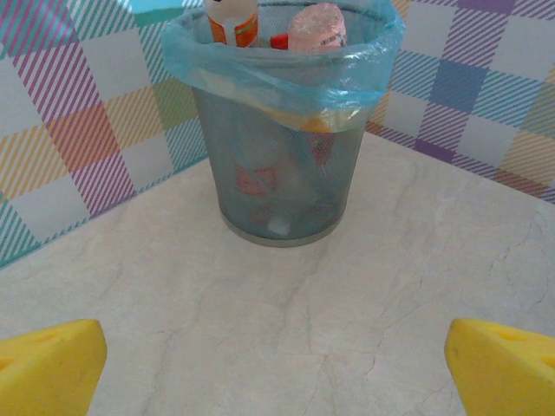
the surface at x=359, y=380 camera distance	37 cm
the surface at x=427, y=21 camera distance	64 cm
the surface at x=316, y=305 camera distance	44 cm
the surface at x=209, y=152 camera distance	46 cm
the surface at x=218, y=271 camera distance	48 cm
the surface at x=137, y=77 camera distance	54 cm
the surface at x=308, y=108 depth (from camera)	33 cm
